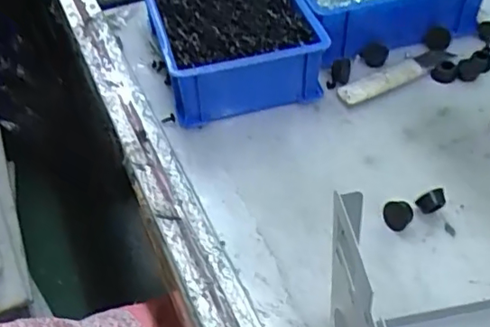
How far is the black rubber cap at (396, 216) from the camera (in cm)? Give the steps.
Edge pixels: (398, 200), (398, 232)
Real span: about 2.5 cm
Apparent span = 232 - 200 = 32 px
Focal length: about 590 px
Distance = focal length * real span / apparent span = 590 * 2.5 / 32 = 46.1 cm
